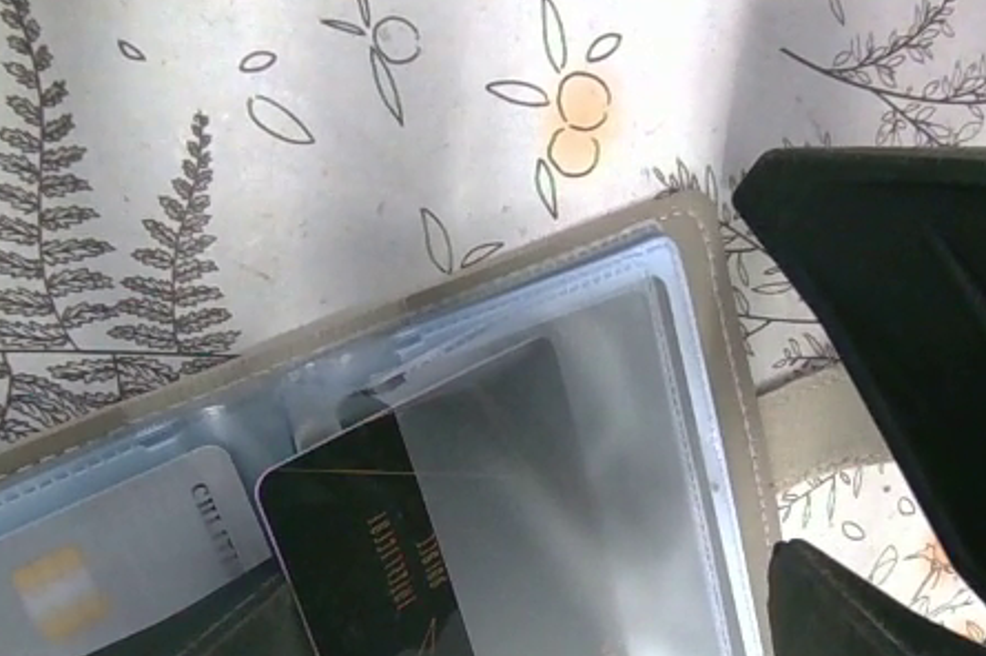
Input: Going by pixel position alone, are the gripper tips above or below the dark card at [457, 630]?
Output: above
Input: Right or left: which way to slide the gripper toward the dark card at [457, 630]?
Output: left
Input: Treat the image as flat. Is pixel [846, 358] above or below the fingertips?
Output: above
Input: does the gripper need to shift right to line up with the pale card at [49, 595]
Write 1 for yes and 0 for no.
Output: 0
